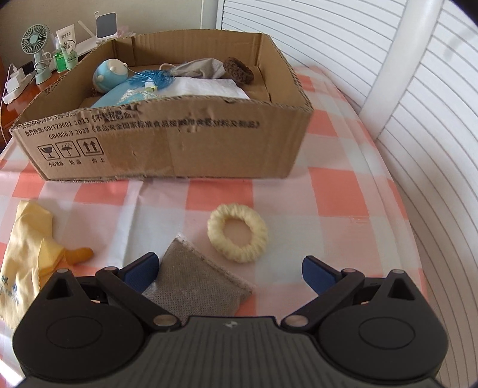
Q: For the cream scrunchie at (246, 253), is its width over 6.8 cm? Format: JSON
A: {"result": false}
Q: what is distance of the cloth at (337, 209) to the camera
(in cm) Format: JSON
A: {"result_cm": 18.8}
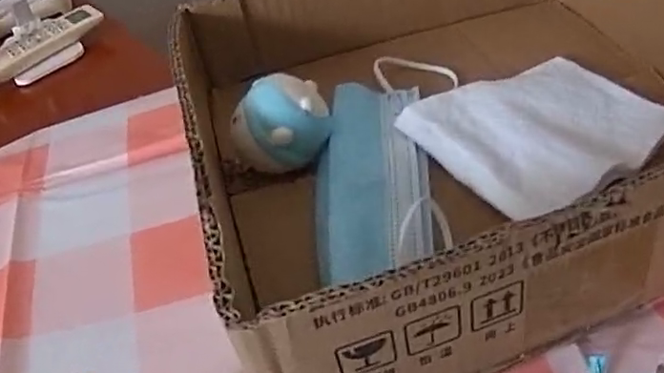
Q: For the small blue round toy, is its width over 2.8 cm? Format: JSON
A: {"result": true}
Q: what is distance of the white towel at (534, 141) to the camera
(in cm) Format: JSON
A: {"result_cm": 32.4}
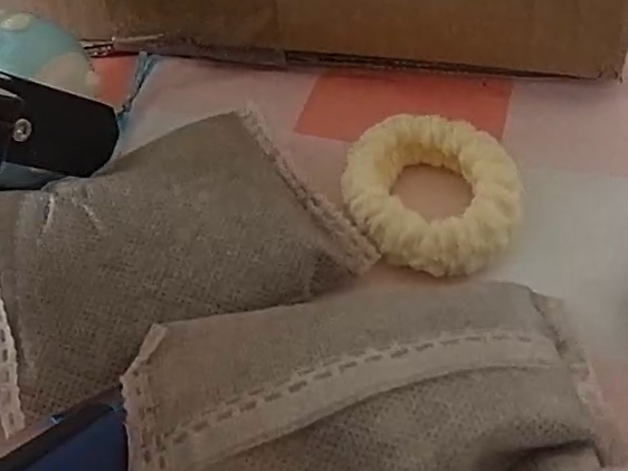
Q: what is distance of the cream scrunchie to the camera
(in cm) Format: JSON
A: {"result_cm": 18.5}
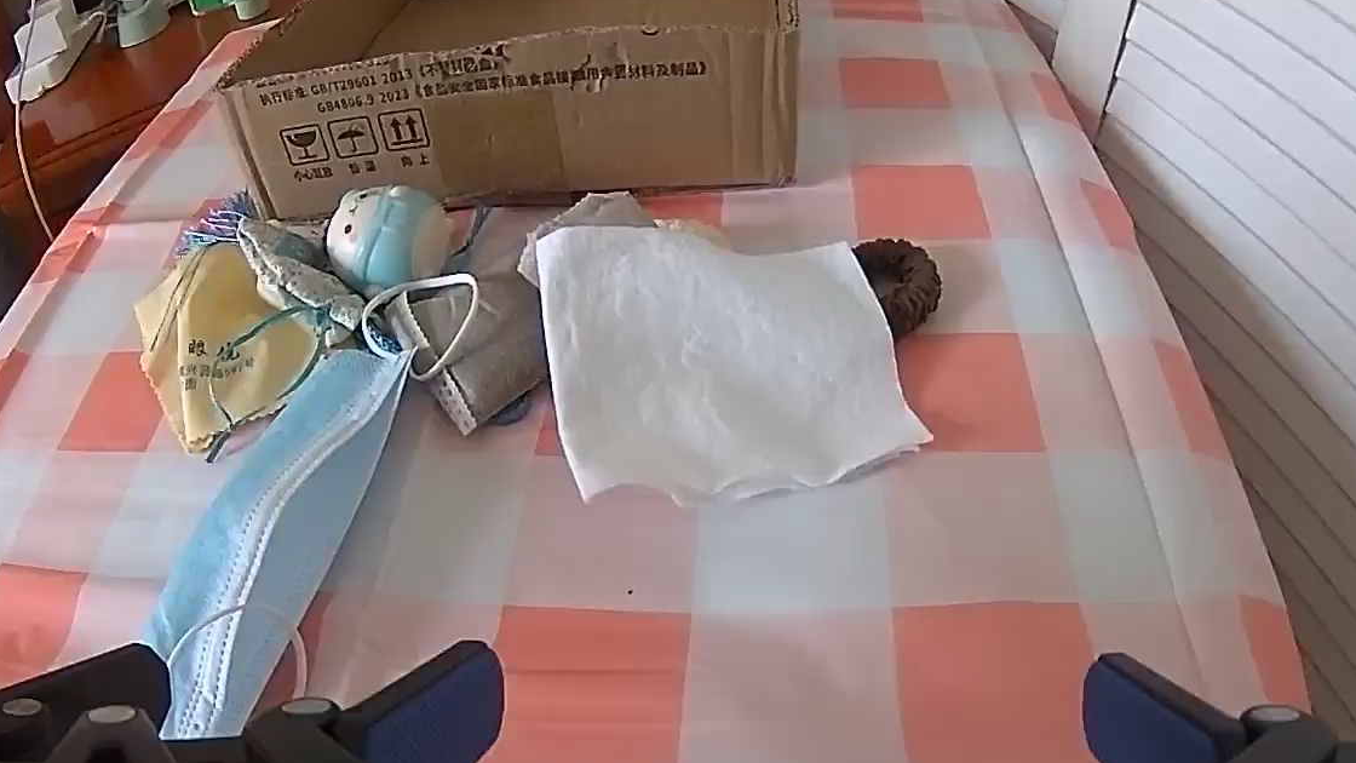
Q: what is distance of the white tissue to the camera
(in cm) Format: JSON
A: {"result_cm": 28.5}
